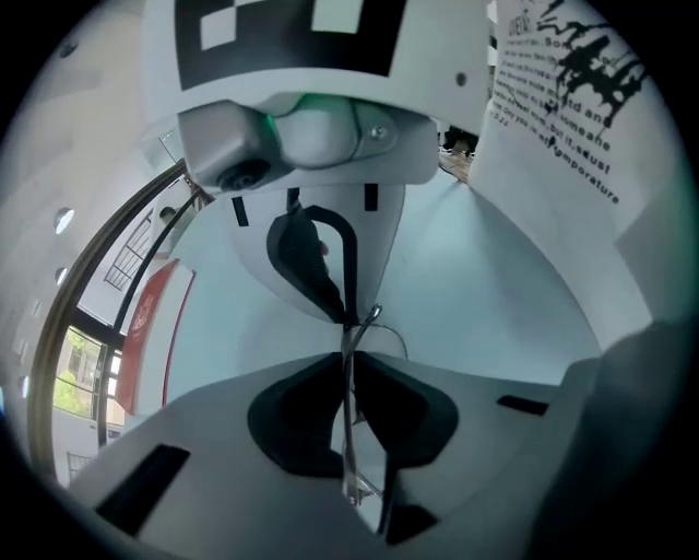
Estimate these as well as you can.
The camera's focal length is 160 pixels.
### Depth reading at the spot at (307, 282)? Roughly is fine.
5 in

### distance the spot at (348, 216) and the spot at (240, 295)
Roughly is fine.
8 in

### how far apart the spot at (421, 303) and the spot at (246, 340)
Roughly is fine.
8 in

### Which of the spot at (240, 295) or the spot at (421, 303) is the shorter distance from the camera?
The spot at (421, 303)

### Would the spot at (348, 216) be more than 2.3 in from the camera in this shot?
Yes

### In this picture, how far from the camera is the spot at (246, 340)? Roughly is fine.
7 in

